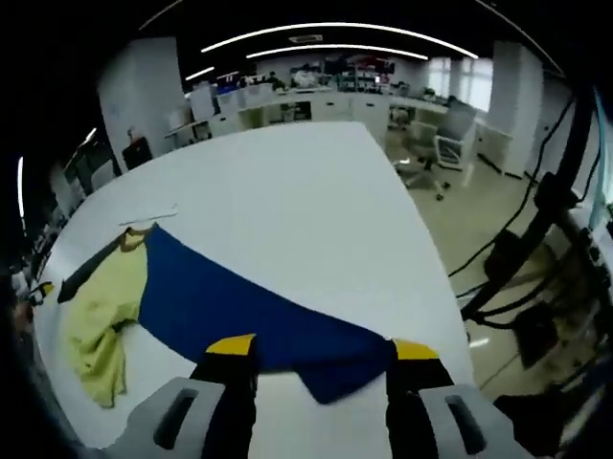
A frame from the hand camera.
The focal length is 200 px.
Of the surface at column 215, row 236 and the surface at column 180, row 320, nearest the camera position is the surface at column 180, row 320.
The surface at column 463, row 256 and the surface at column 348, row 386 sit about 1.420 meters from each other.
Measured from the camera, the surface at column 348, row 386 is 0.140 meters away.
